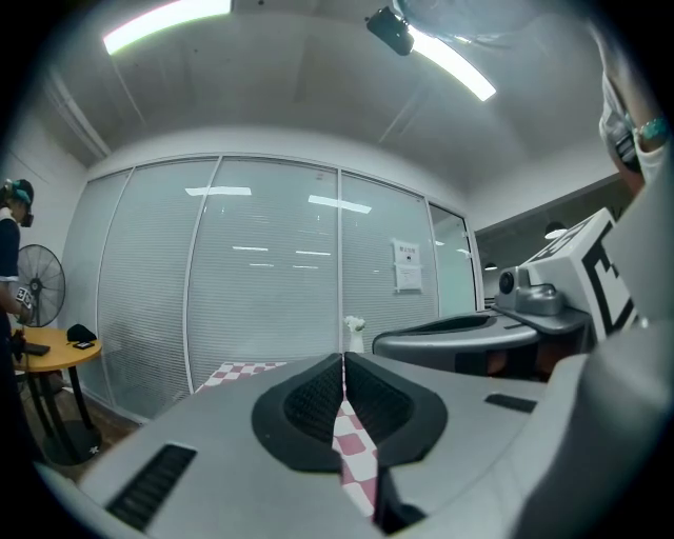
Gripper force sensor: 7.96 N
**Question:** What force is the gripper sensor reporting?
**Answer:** The gripper force sensor reads 7.96 N.

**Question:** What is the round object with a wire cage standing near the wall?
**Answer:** A fan

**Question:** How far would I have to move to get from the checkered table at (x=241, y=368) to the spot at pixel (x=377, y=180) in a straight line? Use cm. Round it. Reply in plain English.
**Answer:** Close to 194 centimetres.

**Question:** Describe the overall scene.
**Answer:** This is an indoor room with frosted or blind-covered glass partitions and bright strip lights on the ceiling. Grey grippers with black jaws are held over a pink and white checkered surface, with a white vase of flowers beyond. A person stands at the left by a small round table and a fan.

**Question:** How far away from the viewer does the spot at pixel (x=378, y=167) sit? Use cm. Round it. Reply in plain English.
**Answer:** The spot at pixel (x=378, y=167) sits about 154 centimetres away.

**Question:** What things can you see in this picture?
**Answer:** I can see two grey grippers, a checkered surface, a white vase with white flowers, glass partitions with blinds, a fan, a small round table with a dark cap on it, a person, a paper notice and ceiling lights.

